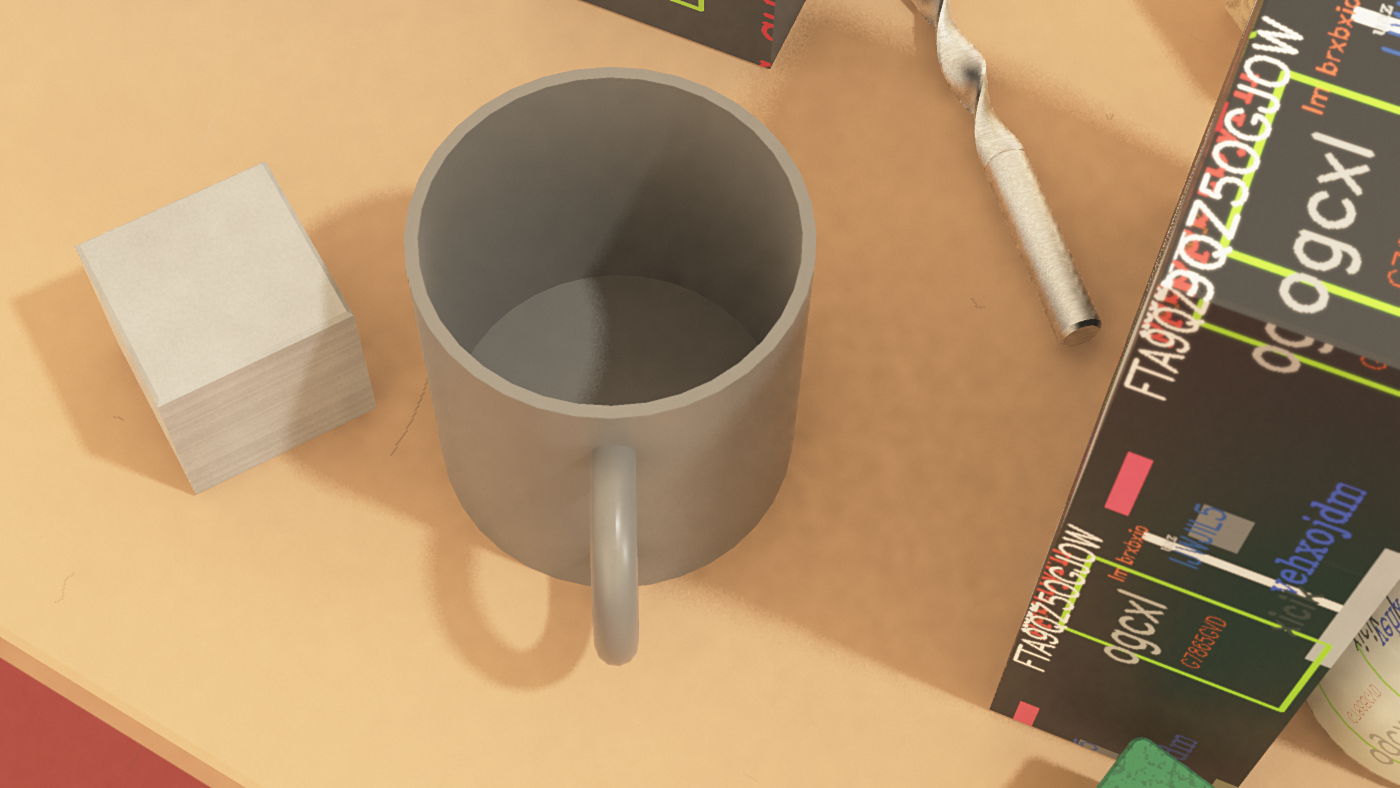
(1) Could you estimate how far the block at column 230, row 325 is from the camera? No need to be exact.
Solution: 0.52 meters.
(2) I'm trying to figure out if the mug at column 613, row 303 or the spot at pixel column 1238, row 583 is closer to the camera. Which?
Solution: The spot at pixel column 1238, row 583.
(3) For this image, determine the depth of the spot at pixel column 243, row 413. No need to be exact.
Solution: 0.53 meters.
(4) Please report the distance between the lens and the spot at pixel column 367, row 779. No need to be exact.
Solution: 0.52 meters.
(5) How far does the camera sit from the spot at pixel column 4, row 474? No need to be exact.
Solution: 0.55 meters.
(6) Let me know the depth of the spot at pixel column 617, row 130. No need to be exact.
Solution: 0.52 meters.
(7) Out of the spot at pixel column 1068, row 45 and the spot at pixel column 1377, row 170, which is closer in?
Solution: The spot at pixel column 1377, row 170.
